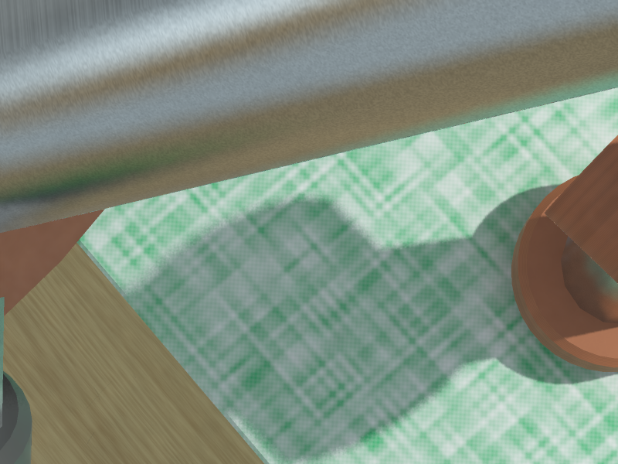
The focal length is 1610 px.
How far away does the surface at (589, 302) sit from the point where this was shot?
Estimated at 0.755 meters.

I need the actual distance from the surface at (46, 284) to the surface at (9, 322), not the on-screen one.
About 0.054 meters, straight-line.

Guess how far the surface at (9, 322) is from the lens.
It's roughly 1.668 meters from the lens.

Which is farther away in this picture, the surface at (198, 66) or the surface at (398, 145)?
The surface at (398, 145) is the farther one.

